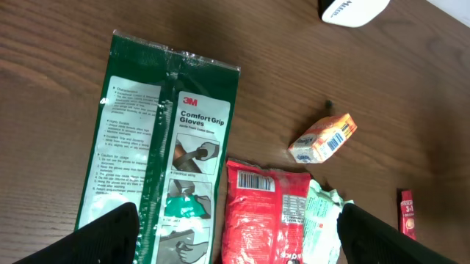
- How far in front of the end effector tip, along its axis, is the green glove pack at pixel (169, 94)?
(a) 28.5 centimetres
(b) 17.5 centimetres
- b
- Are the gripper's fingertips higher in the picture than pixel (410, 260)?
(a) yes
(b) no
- a
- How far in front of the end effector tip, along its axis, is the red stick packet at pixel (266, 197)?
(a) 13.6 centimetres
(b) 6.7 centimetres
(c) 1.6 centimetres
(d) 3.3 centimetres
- a
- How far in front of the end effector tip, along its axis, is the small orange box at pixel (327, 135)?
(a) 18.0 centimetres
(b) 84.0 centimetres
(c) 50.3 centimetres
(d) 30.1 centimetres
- a
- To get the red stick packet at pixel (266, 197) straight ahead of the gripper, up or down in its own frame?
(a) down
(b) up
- a
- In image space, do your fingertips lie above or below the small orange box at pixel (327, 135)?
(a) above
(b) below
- b
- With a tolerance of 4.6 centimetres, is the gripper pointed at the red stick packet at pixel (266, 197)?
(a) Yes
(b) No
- b
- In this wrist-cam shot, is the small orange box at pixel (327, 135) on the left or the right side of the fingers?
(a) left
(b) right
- b
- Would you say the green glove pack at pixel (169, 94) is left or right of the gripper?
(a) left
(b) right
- a
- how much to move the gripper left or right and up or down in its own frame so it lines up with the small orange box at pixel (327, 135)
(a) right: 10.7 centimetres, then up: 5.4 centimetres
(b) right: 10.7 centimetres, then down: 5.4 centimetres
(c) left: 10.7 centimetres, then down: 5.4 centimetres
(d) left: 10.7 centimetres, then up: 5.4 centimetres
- b
